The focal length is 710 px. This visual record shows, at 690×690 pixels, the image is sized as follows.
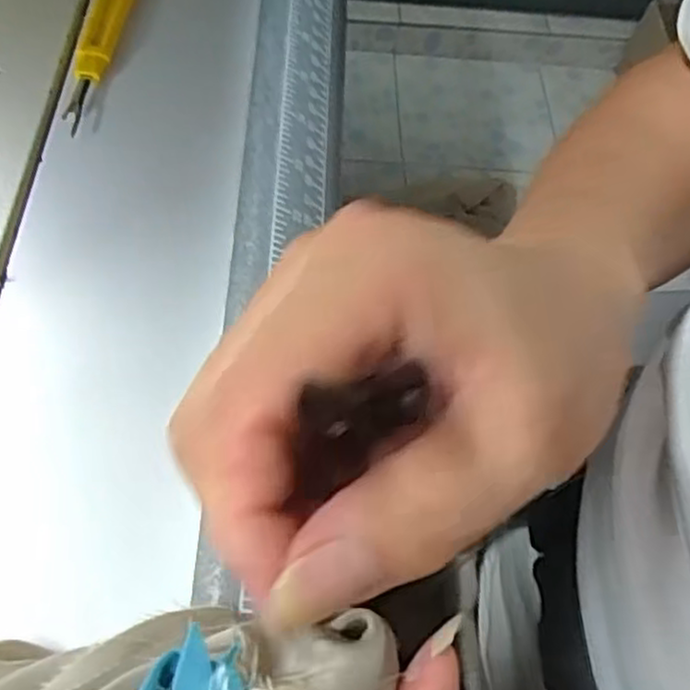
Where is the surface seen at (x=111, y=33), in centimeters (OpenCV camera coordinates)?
(-9.7, -12.9, 28.2)

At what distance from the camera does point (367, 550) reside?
13.2cm

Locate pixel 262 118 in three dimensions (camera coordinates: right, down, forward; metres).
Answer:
(-0.033, -0.091, 0.280)

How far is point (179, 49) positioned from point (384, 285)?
0.697ft

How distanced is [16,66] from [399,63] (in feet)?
4.16

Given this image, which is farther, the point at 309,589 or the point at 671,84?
the point at 671,84

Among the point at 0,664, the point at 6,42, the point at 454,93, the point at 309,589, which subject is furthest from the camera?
the point at 454,93

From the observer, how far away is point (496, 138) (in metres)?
1.38

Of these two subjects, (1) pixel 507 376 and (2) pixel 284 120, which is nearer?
(1) pixel 507 376

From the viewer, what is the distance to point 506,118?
1.41 metres

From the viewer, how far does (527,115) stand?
4.656 ft

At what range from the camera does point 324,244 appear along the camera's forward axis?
151 millimetres

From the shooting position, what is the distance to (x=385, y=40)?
1417mm

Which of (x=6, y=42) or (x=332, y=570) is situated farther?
(x=6, y=42)

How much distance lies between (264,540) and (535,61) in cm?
151.0

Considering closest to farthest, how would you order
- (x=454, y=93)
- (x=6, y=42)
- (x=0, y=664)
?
(x=0, y=664), (x=6, y=42), (x=454, y=93)

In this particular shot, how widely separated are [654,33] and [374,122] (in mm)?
579

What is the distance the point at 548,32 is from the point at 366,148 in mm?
453

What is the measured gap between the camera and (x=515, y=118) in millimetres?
1405

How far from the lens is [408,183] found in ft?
4.26

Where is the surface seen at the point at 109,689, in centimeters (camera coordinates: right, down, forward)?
(-5.3, 7.8, 15.8)

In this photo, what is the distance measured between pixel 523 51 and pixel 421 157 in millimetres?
341

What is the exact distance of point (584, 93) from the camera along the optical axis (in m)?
1.47
